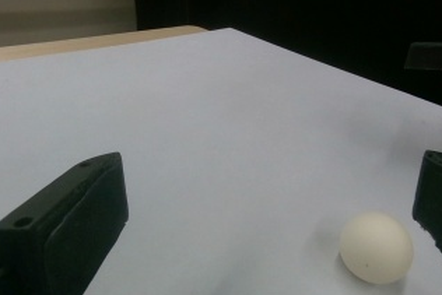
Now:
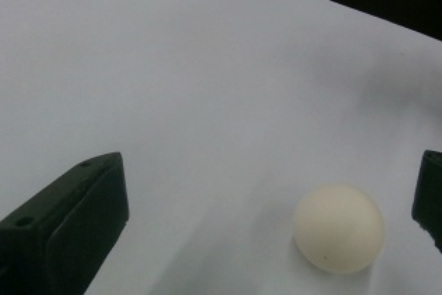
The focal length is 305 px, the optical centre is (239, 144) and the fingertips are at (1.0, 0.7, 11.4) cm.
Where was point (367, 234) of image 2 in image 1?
[398, 249]
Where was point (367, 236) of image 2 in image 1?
[398, 251]
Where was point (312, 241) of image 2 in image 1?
[355, 253]
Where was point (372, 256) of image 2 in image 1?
[403, 270]
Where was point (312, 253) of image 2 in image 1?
[355, 263]
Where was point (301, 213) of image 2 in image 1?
[345, 232]
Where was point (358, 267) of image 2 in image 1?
[393, 278]
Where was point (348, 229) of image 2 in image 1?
[383, 244]
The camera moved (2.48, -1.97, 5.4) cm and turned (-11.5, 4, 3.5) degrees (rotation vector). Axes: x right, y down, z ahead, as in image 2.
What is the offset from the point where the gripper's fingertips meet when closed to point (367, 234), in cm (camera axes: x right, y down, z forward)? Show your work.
Match in image 1: (398, 249)
Lens distortion: small
Corrected for the turn = (398, 249) rotated by (11.5, -4, -3.5) degrees = (370, 174)
Parallax in y = 174 - 234 = -60 px
Pixels from centre = 174 - 144 = 30 px
Depth = (focal length × move down - pixels from centre × move ahead) / parallax = (305 × (-1.97) - 30 × 5.4) / (-60) = (-600.85 - 162) / (-60) = -762.85 / (-60) = 12.7 cm
Right of the camera = (x - centre x) × depth / focal length = (367 - 239) × 12.7 / 305 = 5.3 cm
Down from the camera = (y - centre y) × depth / focal length = (234 - 144) × 12.7 / 305 = 3.7 cm
Offset = (right, down, depth) - fingertips = (5.3, 3.7, 12.7) - (1.0, 0.7, 11.4) = (4.3, 3.0, 1.3) cm
Between the fingers? no
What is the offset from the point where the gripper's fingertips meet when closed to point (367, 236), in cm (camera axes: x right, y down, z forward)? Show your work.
Match in image 1: (398, 251)
Lens distortion: small
Corrected for the turn = (398, 251) rotated by (11.5, -4, -3.5) degrees = (370, 175)
Parallax in y = 175 - 236 = -61 px
Pixels from centre = 175 - 144 = 31 px
Depth = (focal length × move down - pixels from centre × move ahead) / parallax = (305 × (-1.97) - 31 × 5.4) / (-61) = (-600.85 - 167.4) / (-61) = -768.25 / (-61) = 12.6 cm
Right of the camera = (x - centre x) × depth / focal length = (367 - 239) × 12.6 / 305 = 5.3 cm
Down from the camera = (y - centre y) × depth / focal length = (236 - 144) × 12.6 / 305 = 3.8 cm
Offset = (right, down, depth) - fingertips = (5.3, 3.8, 12.6) - (1.0, 0.7, 11.4) = (4.3, 3.1, 1.2) cm
Between the fingers? no
